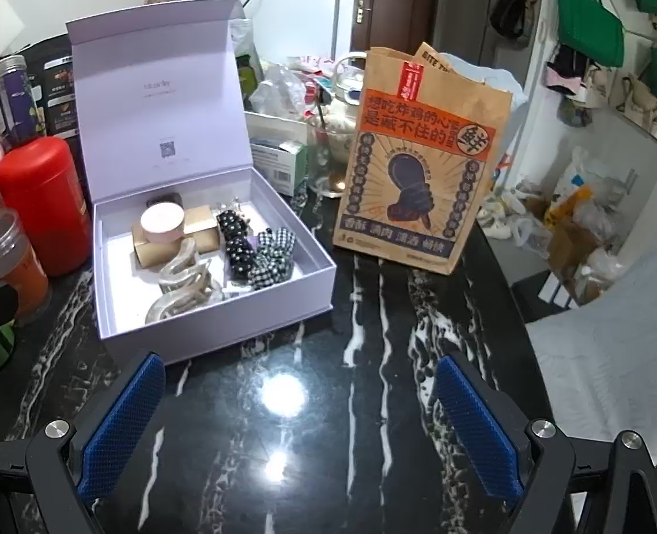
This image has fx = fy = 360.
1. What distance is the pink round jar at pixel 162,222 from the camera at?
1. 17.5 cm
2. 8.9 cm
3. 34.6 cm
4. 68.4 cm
3
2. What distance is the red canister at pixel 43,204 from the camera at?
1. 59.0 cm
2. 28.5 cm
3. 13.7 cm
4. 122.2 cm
2
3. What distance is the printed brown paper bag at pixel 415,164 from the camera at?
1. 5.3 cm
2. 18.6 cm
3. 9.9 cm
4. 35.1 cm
4
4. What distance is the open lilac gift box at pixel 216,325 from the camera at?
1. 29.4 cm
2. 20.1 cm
1
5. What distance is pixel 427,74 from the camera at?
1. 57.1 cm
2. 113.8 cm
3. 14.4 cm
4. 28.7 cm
4
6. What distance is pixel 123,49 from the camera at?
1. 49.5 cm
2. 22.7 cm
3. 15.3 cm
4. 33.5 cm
4
